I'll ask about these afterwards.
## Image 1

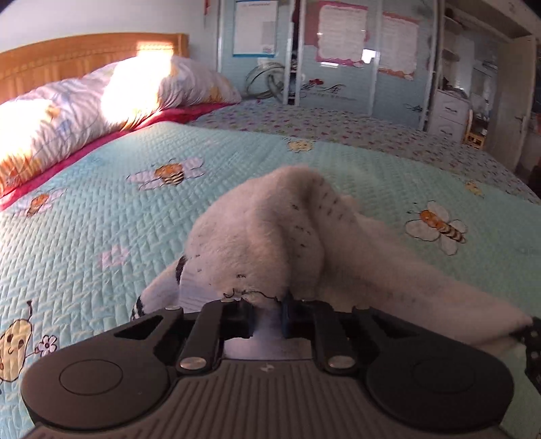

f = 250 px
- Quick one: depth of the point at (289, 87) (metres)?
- Around 2.07 metres.
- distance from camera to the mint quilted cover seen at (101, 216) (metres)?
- Around 0.38 metres.
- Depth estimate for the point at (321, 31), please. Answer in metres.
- Around 1.67 metres.
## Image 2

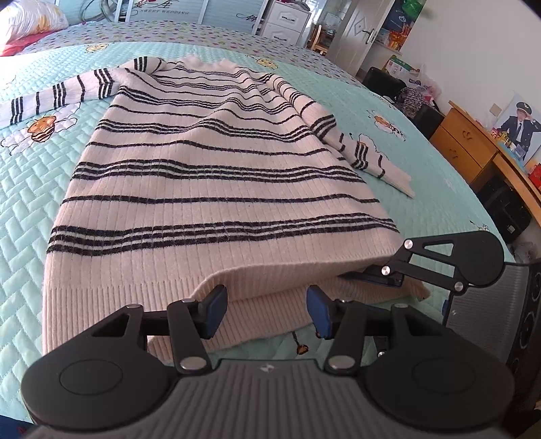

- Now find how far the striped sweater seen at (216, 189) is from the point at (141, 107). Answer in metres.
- Around 0.20 metres.
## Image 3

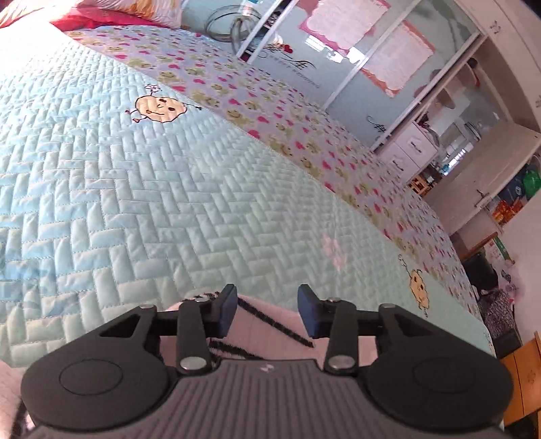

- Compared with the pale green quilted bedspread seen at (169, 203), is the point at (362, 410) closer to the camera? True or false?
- True.
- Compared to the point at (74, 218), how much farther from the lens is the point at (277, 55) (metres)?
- Around 1.40 metres.
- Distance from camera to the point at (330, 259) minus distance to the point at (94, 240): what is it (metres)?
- Around 0.15 metres.
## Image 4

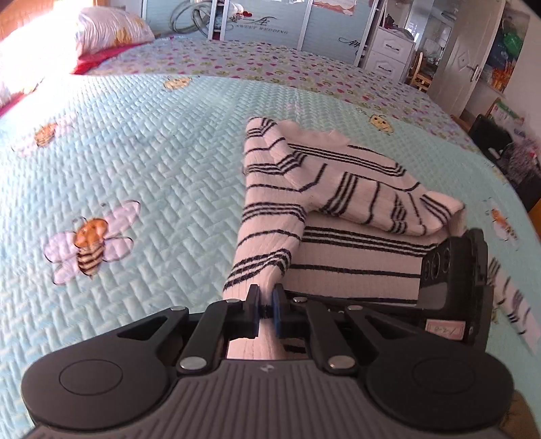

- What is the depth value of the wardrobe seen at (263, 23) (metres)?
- Around 1.64 metres.
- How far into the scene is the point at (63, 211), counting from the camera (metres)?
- Around 0.28 metres.
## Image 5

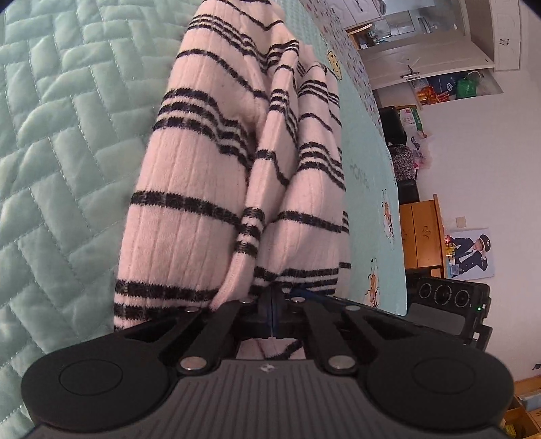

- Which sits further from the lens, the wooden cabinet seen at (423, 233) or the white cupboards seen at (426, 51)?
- The white cupboards.
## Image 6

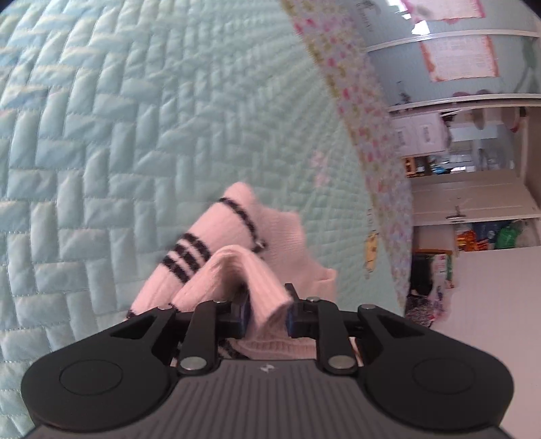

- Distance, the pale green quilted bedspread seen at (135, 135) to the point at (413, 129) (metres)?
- Around 2.20 metres.
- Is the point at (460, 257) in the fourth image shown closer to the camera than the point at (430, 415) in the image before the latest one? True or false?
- False.
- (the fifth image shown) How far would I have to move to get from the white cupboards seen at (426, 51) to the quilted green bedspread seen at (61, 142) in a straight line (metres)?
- Around 3.21 metres.
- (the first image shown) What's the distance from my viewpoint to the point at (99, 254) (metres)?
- Around 0.31 metres.
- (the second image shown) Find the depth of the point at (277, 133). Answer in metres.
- Around 0.36 metres.
